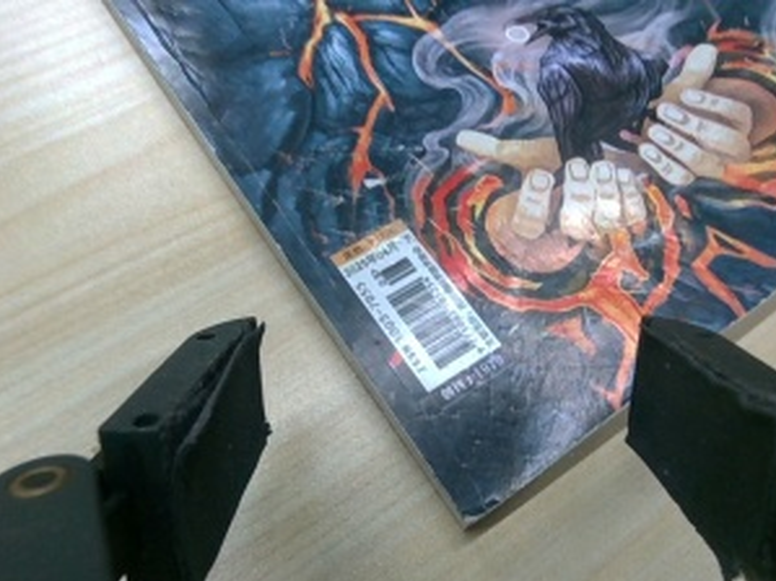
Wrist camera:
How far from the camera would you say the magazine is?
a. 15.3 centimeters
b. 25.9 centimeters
a. 15.3 centimeters
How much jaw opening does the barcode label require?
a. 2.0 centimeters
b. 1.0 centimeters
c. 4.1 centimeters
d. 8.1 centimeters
a. 2.0 centimeters
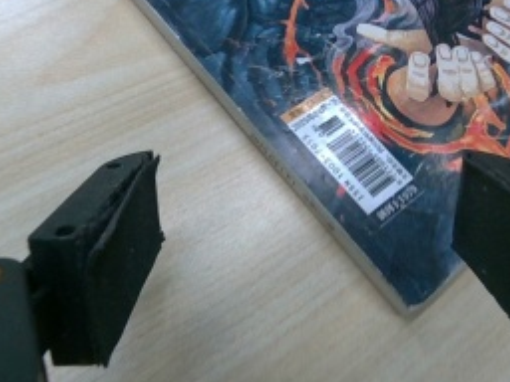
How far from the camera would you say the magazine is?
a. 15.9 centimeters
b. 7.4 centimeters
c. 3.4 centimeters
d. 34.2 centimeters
a. 15.9 centimeters
